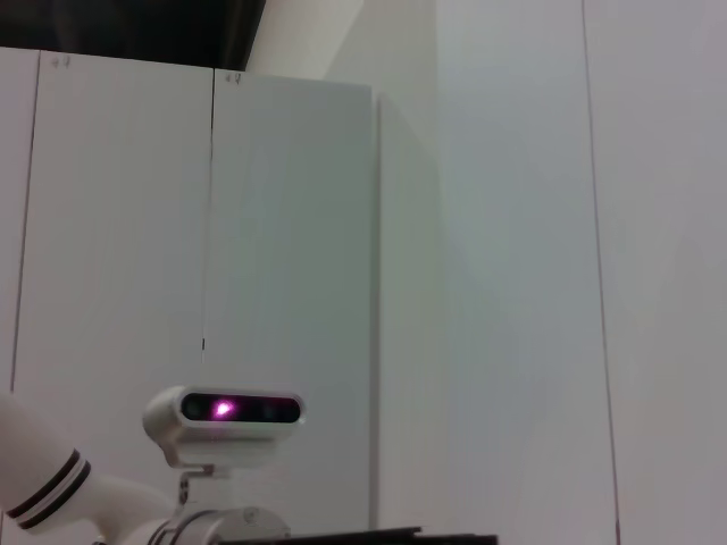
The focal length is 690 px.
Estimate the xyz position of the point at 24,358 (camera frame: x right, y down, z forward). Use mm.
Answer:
(-584, 141, 1169)

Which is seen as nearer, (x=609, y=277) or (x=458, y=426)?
(x=609, y=277)

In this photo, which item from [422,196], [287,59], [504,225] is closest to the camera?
[504,225]

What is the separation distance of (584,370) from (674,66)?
31.5 cm

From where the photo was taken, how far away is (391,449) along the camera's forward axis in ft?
4.043

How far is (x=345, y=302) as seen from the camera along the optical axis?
4.346 feet

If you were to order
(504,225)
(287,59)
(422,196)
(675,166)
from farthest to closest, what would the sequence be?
(287,59), (422,196), (504,225), (675,166)

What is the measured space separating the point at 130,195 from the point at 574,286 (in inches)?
33.50

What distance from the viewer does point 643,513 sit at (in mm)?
649

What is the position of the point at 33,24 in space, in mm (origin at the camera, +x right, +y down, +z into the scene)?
(-1405, -1043, 2887)

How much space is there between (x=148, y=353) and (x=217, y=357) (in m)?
0.120

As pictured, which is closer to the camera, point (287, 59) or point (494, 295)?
point (494, 295)

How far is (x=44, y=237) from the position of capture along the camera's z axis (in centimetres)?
121.5

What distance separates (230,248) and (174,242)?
0.329 feet

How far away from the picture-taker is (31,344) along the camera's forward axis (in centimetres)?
117.8

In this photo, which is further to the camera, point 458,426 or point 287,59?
point 287,59

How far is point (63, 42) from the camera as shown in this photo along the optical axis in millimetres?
2922

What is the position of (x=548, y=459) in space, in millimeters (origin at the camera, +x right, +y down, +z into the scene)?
(201, 210, 788)

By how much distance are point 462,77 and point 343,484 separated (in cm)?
74.7

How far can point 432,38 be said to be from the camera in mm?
1132

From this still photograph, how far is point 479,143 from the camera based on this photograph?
0.958m

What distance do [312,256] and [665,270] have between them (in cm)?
78.8

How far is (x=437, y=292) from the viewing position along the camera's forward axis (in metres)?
1.082
